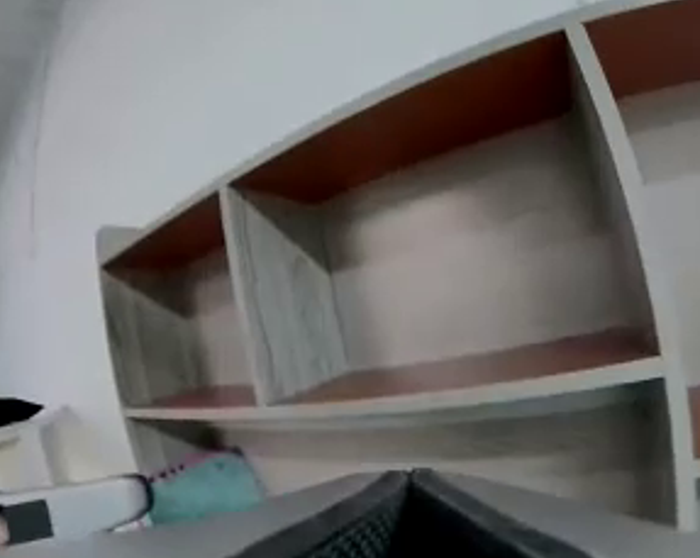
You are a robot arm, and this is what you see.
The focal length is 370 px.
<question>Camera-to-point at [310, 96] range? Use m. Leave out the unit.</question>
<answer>0.450</answer>
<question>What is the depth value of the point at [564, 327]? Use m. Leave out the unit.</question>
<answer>0.294</answer>
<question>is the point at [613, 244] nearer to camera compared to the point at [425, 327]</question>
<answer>Yep.</answer>
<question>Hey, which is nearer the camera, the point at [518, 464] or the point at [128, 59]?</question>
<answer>point at [518, 464]</answer>
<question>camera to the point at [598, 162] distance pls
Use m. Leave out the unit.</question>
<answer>0.224</answer>
